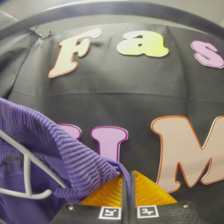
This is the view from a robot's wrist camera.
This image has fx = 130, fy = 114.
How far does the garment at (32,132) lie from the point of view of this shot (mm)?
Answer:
around 107 mm
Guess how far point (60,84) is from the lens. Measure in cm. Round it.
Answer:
around 51 cm
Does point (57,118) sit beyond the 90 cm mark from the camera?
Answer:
no
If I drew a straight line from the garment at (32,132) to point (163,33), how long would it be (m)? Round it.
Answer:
around 0.78 m
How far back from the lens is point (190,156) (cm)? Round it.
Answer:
around 31 cm
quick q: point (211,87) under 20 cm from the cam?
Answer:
no
